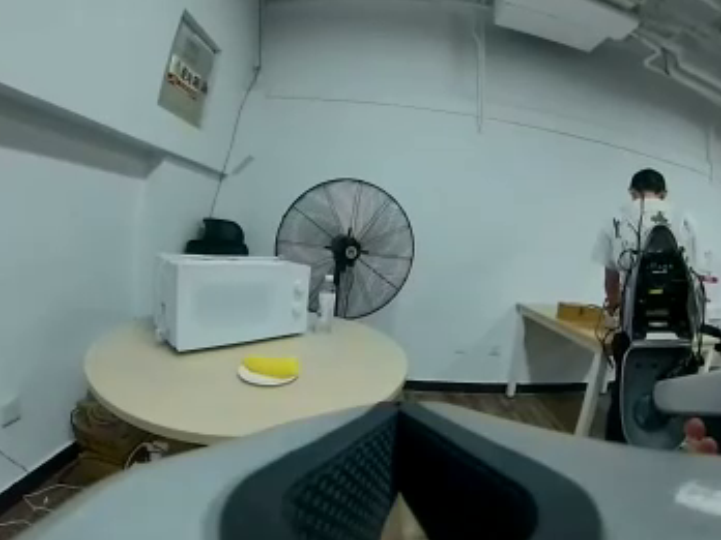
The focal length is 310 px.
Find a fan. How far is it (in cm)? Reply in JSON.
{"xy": [347, 226], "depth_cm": 173.9}
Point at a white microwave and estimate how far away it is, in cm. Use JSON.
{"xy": [212, 301], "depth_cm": 82.8}
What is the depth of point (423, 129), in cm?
222.2
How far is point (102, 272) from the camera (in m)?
1.190
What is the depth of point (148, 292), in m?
1.506
